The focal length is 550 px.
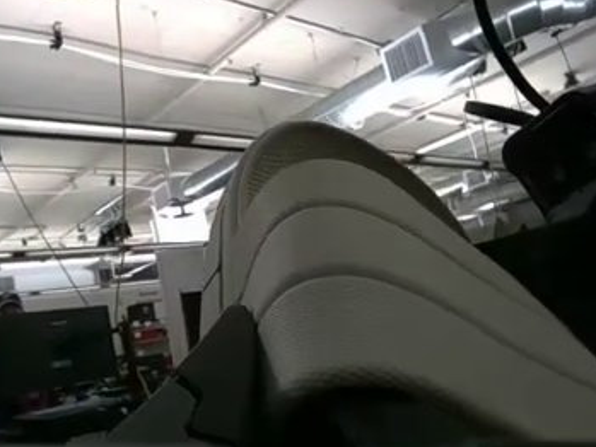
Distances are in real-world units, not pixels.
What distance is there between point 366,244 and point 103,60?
11.690ft

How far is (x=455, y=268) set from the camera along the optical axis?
0.343ft

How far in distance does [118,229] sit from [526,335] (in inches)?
208.80

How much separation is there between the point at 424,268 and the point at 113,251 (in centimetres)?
521.5

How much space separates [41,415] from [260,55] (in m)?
2.614

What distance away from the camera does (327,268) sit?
9.2 centimetres

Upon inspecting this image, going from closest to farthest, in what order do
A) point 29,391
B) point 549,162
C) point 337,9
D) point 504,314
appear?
point 504,314
point 549,162
point 29,391
point 337,9

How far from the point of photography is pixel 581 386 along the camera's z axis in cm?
9.2

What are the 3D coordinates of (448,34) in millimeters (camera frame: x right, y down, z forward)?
(912, -1173, 3648)

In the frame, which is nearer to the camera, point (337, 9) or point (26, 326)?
point (26, 326)

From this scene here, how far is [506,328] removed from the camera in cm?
9.6

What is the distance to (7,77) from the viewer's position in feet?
10.324

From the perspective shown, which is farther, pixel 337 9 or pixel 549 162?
pixel 337 9

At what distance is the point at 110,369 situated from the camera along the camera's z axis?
2872mm

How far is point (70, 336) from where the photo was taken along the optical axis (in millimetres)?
2797

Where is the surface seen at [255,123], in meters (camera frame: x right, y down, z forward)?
(-0.366, -0.824, 4.592)

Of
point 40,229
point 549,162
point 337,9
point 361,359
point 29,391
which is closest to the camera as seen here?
point 361,359

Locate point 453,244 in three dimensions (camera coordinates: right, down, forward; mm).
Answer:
(29, 4, 113)

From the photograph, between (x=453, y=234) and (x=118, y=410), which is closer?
(x=453, y=234)

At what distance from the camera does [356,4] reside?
3539 millimetres

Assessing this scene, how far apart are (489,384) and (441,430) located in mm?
21

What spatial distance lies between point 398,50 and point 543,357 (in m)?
3.981

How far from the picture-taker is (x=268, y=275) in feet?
0.326
